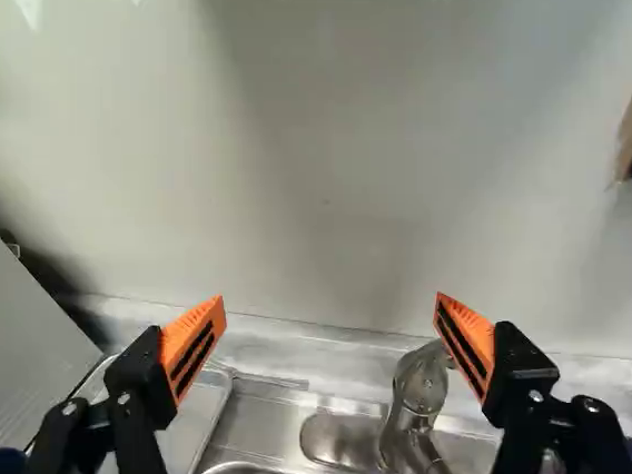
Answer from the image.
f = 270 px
Please tell me the depth of the spot at pixel column 417, row 197 as seen from the camera. Report lengths in cm. Format: JSON
Answer: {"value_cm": 25.5}
What's the depth of the spot at pixel column 348, row 412 in this frame? Report lengths in cm. Format: JSON
Answer: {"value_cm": 38.0}
For this photo, is the spot at pixel column 373, row 40 or the spot at pixel column 223, row 272 closer to the camera? Format: JSON
Answer: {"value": "spot at pixel column 373, row 40"}
Camera distance of the spot at pixel column 337, row 186? Report lengths in cm. Format: JSON
Answer: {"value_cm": 26.7}
Next, the distance between the spot at pixel column 348, row 412 and the spot at pixel column 417, row 197. Report lengths in cm. Format: JSON
Answer: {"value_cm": 32.1}
